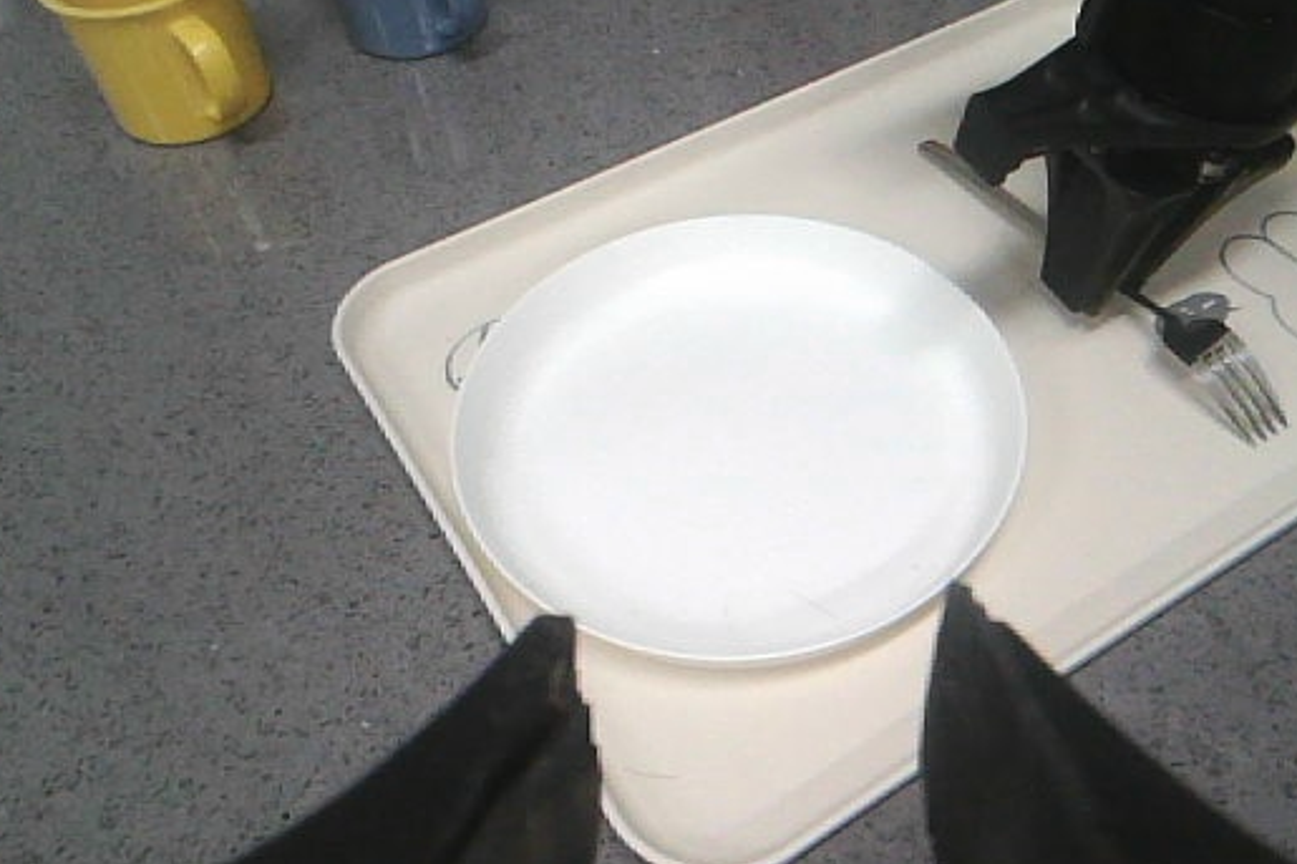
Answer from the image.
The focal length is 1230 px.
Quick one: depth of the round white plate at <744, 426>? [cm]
~41.2 cm

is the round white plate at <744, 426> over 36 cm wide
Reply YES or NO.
NO

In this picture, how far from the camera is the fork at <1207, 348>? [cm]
~40.9 cm

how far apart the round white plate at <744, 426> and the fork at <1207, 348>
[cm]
~15.5 cm

